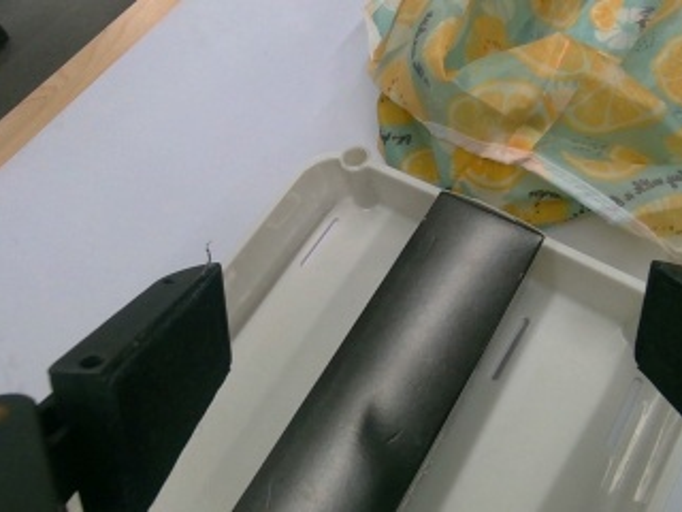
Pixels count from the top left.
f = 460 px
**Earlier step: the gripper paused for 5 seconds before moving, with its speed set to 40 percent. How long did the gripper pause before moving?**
5 seconds

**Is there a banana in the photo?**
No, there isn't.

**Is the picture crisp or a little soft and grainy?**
A little soft and grainy.

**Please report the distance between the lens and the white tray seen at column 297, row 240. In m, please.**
The camera sees the white tray seen at column 297, row 240 at a depth of 0.265 m.

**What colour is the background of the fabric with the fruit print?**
The fabric has a light teal-green background.

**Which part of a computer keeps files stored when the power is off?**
The storage drive, such as an SSD.

